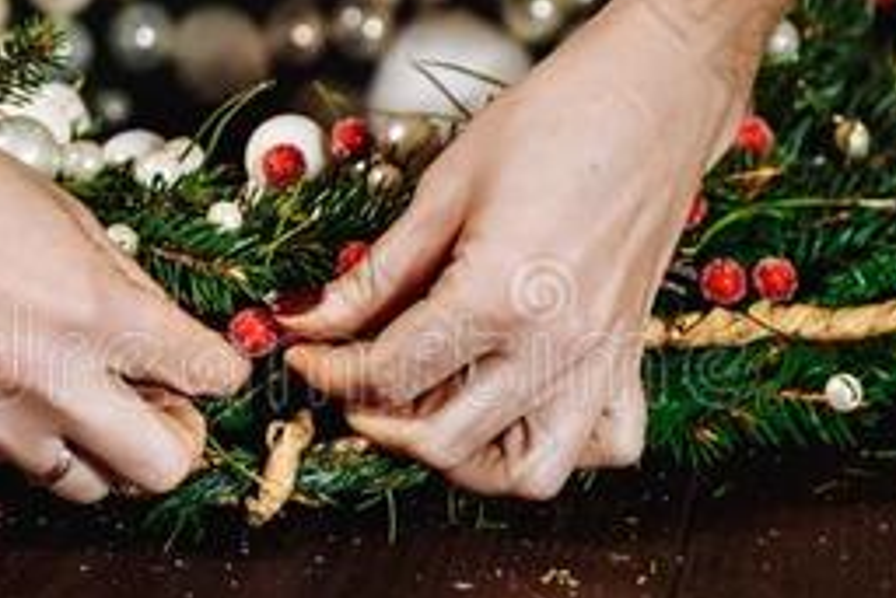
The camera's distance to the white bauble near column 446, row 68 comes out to 1.25 m.
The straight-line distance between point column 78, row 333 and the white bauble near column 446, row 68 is 0.28 m.
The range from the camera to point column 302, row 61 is 1.42 m.
